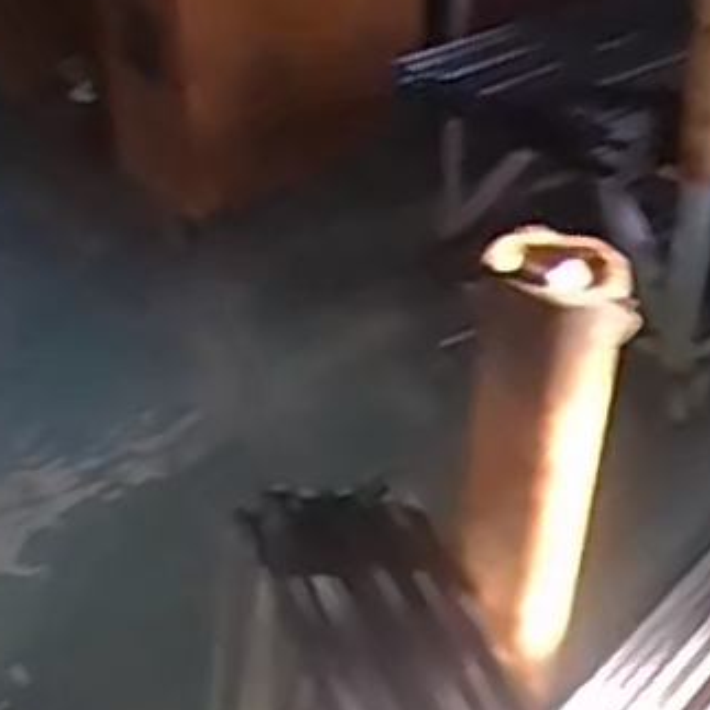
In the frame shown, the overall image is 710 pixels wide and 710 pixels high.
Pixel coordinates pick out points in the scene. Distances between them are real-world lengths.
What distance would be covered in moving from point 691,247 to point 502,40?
1.678ft

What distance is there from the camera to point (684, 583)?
114.0 centimetres

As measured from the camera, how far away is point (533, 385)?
0.862 metres

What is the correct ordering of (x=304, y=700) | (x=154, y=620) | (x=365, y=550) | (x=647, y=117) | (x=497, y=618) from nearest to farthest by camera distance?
(x=497, y=618) < (x=365, y=550) < (x=304, y=700) < (x=154, y=620) < (x=647, y=117)

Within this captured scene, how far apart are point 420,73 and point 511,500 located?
1.402 metres

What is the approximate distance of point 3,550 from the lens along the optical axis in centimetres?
203.8

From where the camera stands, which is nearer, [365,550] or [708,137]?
[365,550]

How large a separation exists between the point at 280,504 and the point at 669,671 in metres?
0.333

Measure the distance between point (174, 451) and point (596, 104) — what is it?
3.129ft

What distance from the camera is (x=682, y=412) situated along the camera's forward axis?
239.0 cm

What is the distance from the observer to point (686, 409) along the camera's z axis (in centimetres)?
239.7

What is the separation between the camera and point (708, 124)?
6.776 ft

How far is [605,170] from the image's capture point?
2051 millimetres

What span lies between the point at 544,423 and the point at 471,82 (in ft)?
4.729

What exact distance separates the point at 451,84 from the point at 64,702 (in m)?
1.161

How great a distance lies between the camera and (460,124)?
237.8 centimetres

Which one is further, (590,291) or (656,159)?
(656,159)

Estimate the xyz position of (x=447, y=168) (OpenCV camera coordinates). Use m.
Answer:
(0.180, -0.365, 2.536)

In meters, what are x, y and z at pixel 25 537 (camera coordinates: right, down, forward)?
(-0.537, 0.296, 2.131)

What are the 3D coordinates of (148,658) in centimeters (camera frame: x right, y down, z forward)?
(-28.9, 42.3, 184.7)

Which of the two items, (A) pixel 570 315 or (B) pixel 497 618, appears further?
(B) pixel 497 618

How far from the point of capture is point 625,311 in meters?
0.842

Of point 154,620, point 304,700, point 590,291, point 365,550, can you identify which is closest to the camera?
point 590,291
